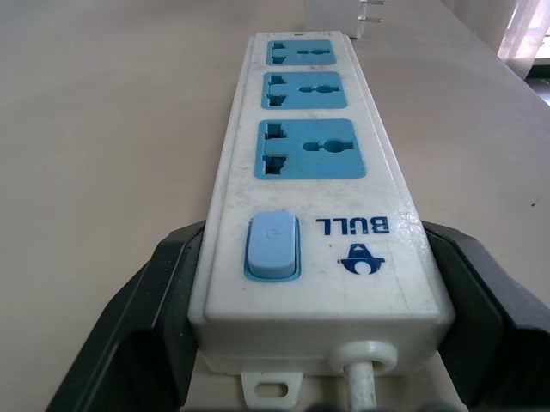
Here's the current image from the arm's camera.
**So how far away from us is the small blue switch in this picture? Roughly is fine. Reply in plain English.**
Estimated at 8 cm.

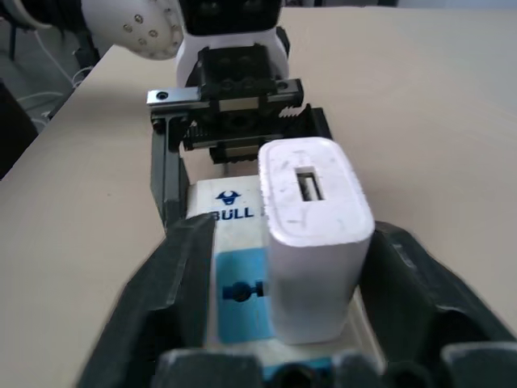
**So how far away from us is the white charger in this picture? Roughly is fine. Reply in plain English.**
Estimated at 8 cm.

